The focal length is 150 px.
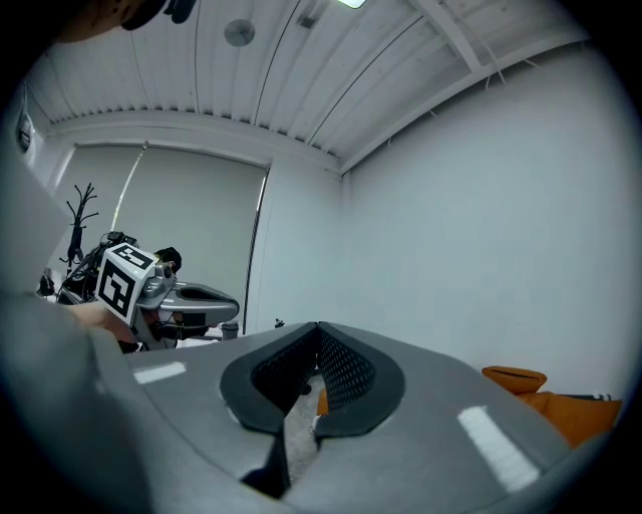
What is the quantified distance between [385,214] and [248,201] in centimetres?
164.8

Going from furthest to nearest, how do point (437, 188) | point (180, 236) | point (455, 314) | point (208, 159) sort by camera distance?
1. point (208, 159)
2. point (180, 236)
3. point (437, 188)
4. point (455, 314)

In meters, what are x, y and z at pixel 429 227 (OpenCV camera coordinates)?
(0.897, -0.206, 1.073)

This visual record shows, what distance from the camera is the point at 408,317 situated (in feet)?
3.638

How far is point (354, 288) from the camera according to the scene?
1751 mm

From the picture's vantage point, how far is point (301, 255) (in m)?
1.803

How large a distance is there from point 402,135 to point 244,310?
2.754 metres

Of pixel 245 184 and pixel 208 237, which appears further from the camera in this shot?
pixel 245 184

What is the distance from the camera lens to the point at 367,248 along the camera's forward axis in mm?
1678

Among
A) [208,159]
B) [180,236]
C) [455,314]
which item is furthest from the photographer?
[208,159]

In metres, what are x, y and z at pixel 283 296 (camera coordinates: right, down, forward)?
(-0.415, 0.499, 1.647)

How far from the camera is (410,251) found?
1204 millimetres

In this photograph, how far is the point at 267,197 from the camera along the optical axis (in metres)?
1.689

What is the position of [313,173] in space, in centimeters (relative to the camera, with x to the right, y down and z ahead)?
(-9.5, -113.6, 202.1)

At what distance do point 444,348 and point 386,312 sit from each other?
0.596 metres

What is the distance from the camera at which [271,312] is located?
156.6 centimetres

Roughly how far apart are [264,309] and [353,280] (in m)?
1.081

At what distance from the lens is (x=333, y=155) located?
208.2 centimetres

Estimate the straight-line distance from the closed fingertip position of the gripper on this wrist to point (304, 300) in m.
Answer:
1.735

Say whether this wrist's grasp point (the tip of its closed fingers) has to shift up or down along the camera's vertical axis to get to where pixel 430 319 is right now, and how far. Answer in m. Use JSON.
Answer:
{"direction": "down", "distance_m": 0.457}

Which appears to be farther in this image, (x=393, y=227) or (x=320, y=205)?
(x=320, y=205)

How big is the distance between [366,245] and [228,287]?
1.671m

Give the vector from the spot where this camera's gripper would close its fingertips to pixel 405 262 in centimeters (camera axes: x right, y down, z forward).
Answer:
(76.5, 3.5, 112.8)

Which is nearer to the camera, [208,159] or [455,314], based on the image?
[455,314]

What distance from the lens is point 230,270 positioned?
1.603 m

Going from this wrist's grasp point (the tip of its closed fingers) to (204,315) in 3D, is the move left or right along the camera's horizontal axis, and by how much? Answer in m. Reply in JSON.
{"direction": "left", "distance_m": 0.159}

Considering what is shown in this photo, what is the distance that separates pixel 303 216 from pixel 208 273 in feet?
4.356
